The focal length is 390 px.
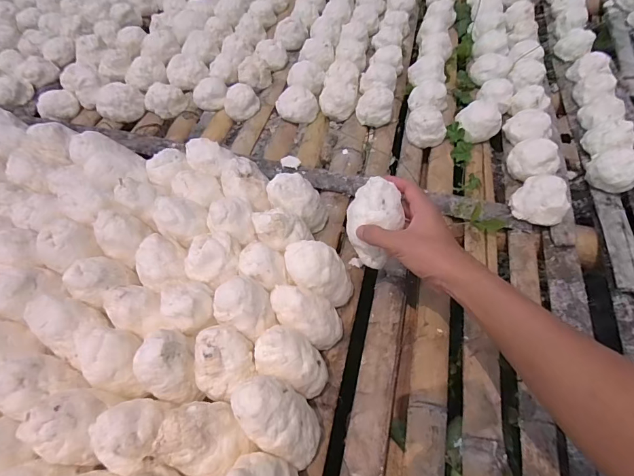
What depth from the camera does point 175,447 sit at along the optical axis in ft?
1.16

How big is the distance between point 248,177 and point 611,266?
520 mm

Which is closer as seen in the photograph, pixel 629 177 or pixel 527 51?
pixel 629 177

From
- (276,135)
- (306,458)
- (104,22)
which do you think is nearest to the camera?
(306,458)

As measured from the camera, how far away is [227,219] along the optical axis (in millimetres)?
515

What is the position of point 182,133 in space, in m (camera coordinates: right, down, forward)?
(-0.255, -0.197, 0.745)

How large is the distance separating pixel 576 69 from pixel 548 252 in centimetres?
45.6

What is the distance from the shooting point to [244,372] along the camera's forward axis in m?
0.42

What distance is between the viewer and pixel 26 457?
1.269 ft

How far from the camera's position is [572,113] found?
73.0 cm

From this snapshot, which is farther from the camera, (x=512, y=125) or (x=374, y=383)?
(x=512, y=125)

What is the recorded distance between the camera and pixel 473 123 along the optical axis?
68.7 cm

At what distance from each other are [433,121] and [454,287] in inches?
14.67

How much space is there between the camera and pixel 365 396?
0.47 metres

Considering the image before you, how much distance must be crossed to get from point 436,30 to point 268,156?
47.3cm

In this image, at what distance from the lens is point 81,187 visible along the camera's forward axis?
558 millimetres

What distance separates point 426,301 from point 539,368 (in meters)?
0.21

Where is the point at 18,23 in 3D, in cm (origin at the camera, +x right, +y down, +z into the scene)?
(-72.1, -51.8, 95.1)

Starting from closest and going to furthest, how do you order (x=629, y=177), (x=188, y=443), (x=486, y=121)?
(x=188, y=443) < (x=629, y=177) < (x=486, y=121)

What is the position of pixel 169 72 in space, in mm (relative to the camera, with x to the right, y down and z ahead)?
(-307, -345, 820)

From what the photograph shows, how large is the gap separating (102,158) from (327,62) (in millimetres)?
486

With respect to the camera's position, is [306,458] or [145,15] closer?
[306,458]

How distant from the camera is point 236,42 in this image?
0.86 m
